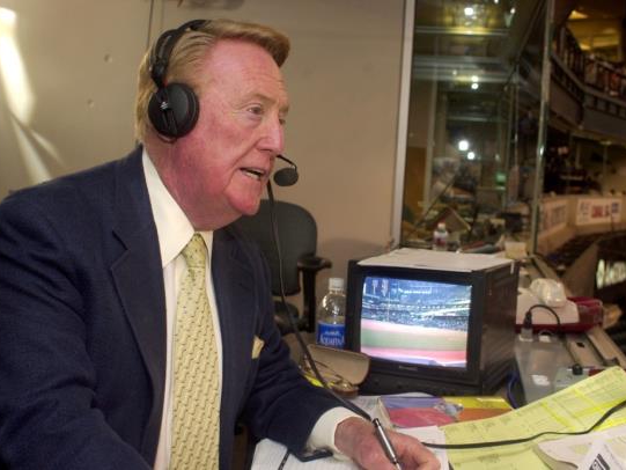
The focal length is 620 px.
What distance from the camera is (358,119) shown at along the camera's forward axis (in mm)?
3167

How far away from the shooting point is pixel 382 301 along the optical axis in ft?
4.40

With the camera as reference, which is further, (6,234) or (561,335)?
(561,335)

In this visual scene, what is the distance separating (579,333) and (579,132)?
12.6m

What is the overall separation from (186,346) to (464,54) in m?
3.09

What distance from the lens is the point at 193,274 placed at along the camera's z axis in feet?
3.37

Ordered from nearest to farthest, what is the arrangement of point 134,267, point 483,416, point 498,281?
point 134,267, point 483,416, point 498,281

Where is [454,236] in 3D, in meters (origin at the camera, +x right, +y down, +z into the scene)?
(0.73, 0.01, 3.22)

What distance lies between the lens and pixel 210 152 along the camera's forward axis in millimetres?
1005

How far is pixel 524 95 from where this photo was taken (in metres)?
4.37

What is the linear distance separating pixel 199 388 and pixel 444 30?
9.59 ft

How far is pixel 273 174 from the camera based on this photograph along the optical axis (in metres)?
1.33

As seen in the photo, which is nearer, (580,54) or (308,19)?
(308,19)

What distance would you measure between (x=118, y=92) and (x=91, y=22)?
383 mm

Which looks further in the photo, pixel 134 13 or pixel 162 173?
pixel 134 13

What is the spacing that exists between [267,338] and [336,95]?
2.16 metres

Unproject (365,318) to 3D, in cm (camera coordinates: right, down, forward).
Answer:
(11, 18, 136)

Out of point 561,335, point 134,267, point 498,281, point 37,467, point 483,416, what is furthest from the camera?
point 561,335

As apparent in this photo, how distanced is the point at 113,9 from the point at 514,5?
2313 mm

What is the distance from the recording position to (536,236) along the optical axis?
419cm

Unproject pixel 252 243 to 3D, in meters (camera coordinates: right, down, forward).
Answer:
(-0.12, 0.02, 1.28)

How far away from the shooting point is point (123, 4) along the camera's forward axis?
10.4 feet

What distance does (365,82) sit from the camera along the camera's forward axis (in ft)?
10.3
